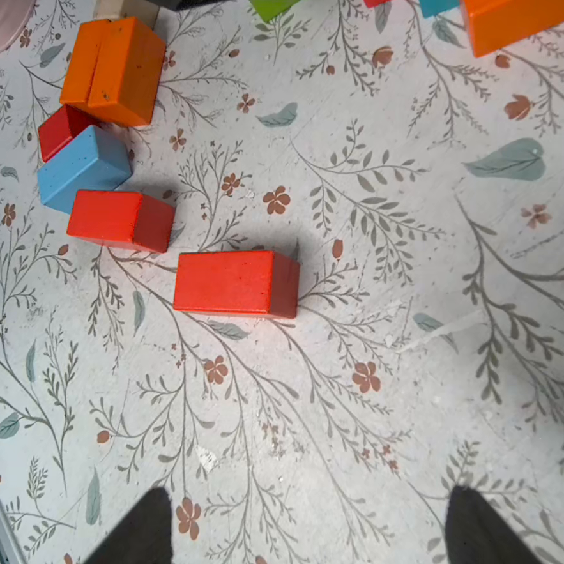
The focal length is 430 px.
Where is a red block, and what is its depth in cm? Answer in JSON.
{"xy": [225, 283], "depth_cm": 21.5}
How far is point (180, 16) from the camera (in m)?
0.31
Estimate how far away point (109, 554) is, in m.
0.07
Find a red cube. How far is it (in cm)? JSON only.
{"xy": [114, 219], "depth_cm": 25.7}
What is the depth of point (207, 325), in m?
0.25
